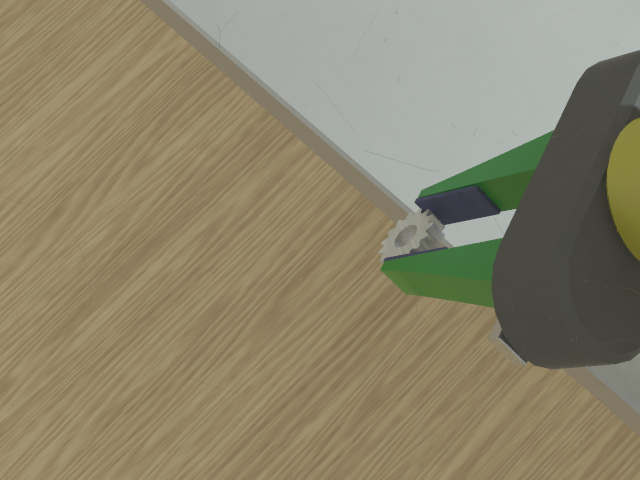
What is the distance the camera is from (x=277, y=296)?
1464mm

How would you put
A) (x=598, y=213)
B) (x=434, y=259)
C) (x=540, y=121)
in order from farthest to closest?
1. (x=540, y=121)
2. (x=434, y=259)
3. (x=598, y=213)

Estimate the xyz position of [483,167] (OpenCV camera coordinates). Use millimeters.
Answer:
(65, -29, 579)

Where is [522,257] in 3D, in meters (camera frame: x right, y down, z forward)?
(0.068, 0.006, 0.484)

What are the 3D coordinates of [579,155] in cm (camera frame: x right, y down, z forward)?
(8.9, -2.9, 49.9)

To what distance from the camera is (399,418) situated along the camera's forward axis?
1419 millimetres

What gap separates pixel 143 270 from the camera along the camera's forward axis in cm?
147.5

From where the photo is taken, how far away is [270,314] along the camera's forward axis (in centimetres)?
145.8

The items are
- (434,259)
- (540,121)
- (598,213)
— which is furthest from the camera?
(540,121)

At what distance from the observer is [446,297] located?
565mm

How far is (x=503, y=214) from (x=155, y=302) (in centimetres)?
80.7

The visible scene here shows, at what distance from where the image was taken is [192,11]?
742 millimetres

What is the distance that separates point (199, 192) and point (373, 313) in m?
0.222

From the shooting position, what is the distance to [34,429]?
1419 millimetres

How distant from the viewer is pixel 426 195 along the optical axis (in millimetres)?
598

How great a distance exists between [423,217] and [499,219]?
11.2 cm

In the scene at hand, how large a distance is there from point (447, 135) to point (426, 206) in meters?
0.123

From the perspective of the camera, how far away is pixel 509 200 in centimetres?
57.4

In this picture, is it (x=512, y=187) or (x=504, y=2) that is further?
(x=504, y=2)

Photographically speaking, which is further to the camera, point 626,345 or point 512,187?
point 512,187

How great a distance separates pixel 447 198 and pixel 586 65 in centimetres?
17.7

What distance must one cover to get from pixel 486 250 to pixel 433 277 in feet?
0.093
